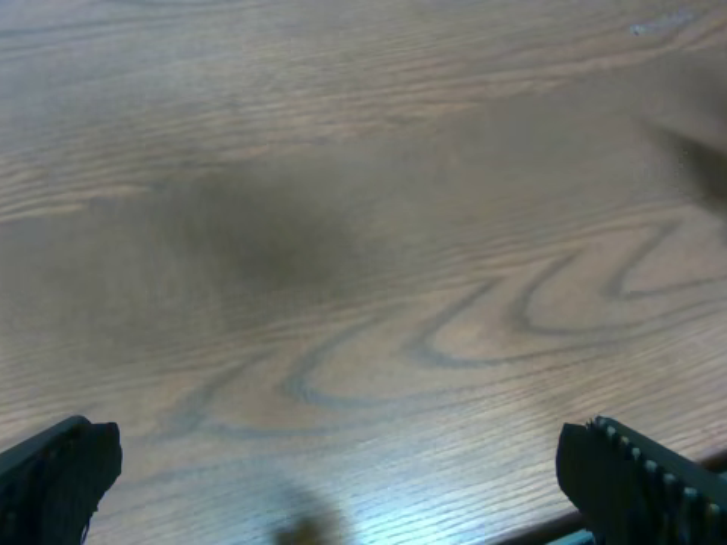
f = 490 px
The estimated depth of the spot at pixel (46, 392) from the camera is 392 mm.
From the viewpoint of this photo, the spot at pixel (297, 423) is 401 mm away.
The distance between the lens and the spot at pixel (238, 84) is 500 mm.
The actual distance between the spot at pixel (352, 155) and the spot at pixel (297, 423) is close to 256 mm.
